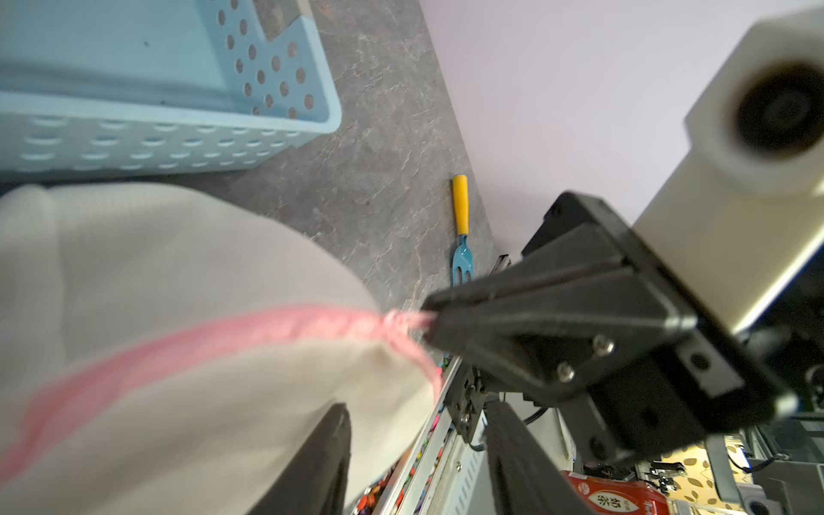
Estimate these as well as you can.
Does the end effector need a leftward or rightward shift to align with the light blue perforated basket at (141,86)? Answer: Left.
Up or down in the image to point at the light blue perforated basket? Answer: Up.
